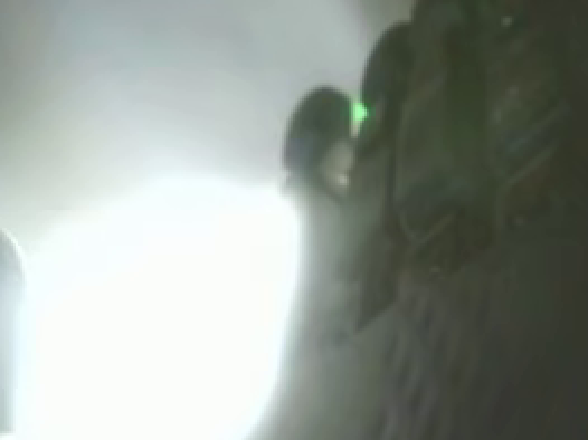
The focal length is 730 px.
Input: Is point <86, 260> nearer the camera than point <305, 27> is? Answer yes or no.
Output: No
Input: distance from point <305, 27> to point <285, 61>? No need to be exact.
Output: Roughly 2 centimetres in a straight line.
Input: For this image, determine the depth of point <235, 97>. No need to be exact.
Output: 43 centimetres, roughly.
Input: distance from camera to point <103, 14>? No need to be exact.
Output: 43 centimetres from the camera.
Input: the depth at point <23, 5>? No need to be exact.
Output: About 44 centimetres.
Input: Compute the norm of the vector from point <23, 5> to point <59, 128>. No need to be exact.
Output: Just about 8 centimetres.
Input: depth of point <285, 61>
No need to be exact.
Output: Roughly 41 centimetres from the viewpoint.
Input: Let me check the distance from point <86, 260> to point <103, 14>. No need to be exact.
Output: Around 17 centimetres.
